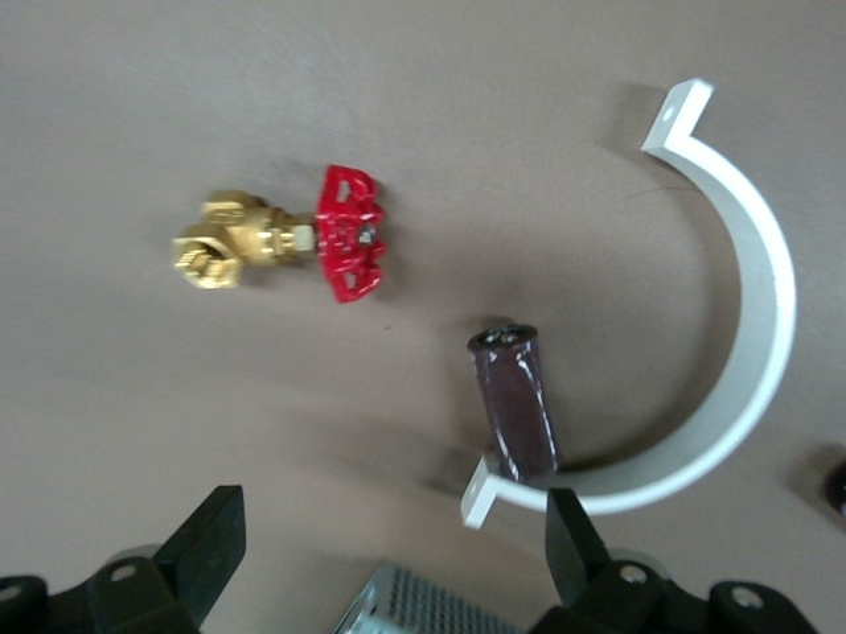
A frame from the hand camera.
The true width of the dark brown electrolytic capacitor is 2.4 cm.
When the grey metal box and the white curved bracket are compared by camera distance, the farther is the grey metal box.
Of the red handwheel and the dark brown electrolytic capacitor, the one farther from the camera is the dark brown electrolytic capacitor.
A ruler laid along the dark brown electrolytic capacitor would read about 6.7 cm.
